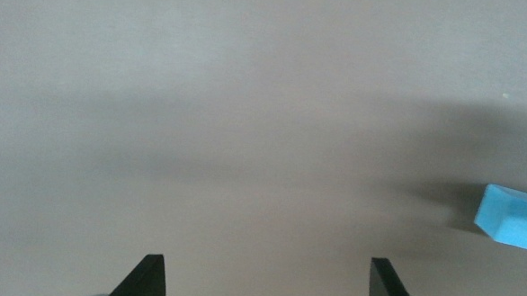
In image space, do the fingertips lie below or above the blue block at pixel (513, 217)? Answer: The fingertips appear below the blue block at pixel (513, 217) in the 2D image.
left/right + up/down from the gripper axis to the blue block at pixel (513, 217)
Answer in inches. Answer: The in-plane displacement from the gripper axis to the blue block at pixel (513, 217) amounts to 10.6 inches right and 1.6 inches down.
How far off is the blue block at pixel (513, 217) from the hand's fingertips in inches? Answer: About 14.1 inches from the blue block at pixel (513, 217).
